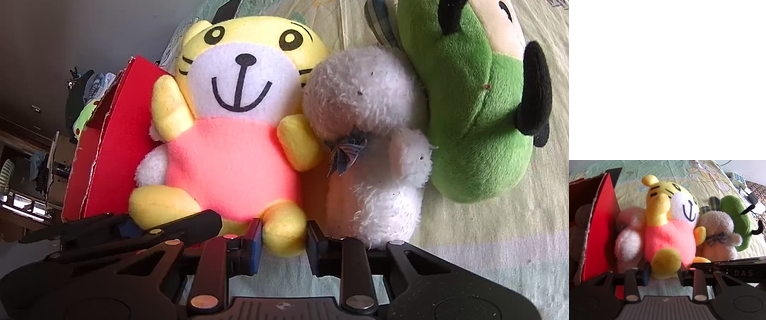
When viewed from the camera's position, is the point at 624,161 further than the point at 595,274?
Yes

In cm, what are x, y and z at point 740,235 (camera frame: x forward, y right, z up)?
(18.9, 13.7, 0.7)

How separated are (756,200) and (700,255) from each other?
1.819 ft

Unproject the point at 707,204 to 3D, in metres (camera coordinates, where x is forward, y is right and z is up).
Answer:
(0.306, 0.112, 0.101)

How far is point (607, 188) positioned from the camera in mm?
156

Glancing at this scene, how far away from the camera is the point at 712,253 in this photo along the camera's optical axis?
20.4cm

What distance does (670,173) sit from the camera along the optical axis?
365 mm

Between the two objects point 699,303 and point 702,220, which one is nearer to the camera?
point 699,303

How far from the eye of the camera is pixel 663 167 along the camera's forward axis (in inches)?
15.11

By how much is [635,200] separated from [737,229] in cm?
26.0

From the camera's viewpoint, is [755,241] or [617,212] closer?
[617,212]

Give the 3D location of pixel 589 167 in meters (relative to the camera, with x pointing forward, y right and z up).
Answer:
(0.391, -0.379, 0.349)

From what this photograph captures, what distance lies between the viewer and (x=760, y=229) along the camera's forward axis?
174mm

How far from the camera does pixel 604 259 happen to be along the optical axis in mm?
138

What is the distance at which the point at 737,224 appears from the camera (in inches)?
8.01

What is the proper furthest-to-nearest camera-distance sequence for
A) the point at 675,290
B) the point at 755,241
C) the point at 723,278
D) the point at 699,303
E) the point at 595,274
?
the point at 755,241 → the point at 675,290 → the point at 595,274 → the point at 723,278 → the point at 699,303

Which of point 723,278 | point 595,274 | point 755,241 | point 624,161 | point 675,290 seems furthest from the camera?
point 624,161

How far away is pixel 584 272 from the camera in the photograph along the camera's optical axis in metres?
0.08

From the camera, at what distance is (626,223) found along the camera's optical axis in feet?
0.57

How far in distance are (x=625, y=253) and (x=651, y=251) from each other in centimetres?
3.4

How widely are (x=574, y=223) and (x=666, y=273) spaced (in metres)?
0.23

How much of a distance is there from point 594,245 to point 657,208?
9.0 cm

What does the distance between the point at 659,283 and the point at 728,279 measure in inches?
5.78
